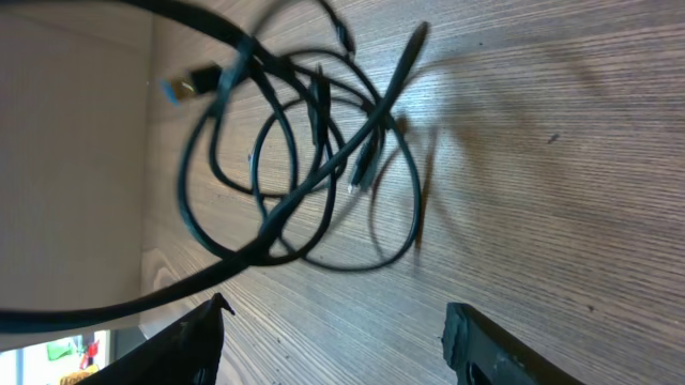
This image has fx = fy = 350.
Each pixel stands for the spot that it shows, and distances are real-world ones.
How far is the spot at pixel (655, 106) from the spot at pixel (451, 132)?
10.8 cm
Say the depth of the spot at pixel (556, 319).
19.7 cm
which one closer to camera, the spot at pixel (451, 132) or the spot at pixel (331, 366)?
the spot at pixel (451, 132)
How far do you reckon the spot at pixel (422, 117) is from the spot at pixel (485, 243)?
10.3 cm
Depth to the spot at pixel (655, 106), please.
16.7 cm
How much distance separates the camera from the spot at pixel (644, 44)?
17.0 cm
